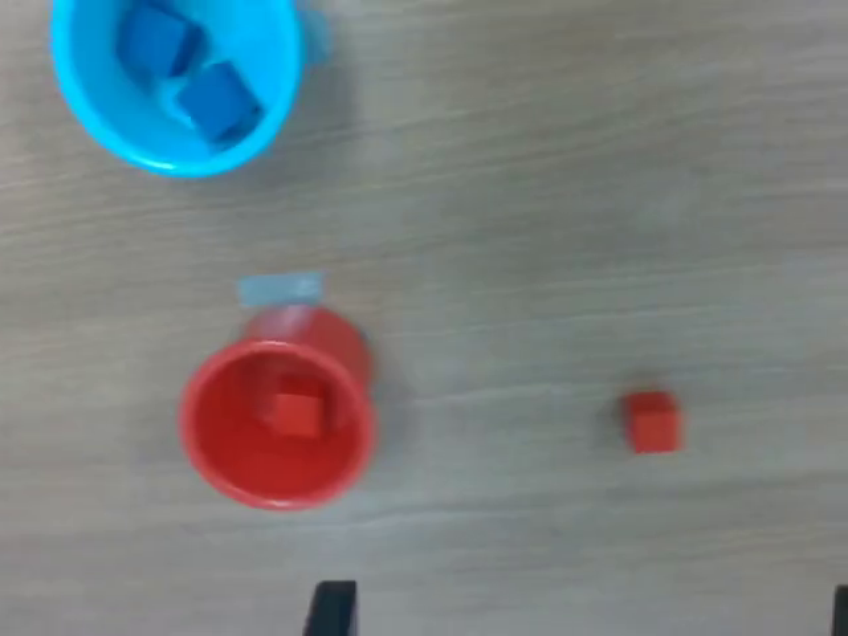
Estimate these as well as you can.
Find the distance between the red cup and the camera. Report lengths in metres.
0.443

Find the distance between the table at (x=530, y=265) and the camera. Report lengths in metres.
0.434

Set the gripper width for the red cup: how wide is it? Report lengths in metres.
0.089

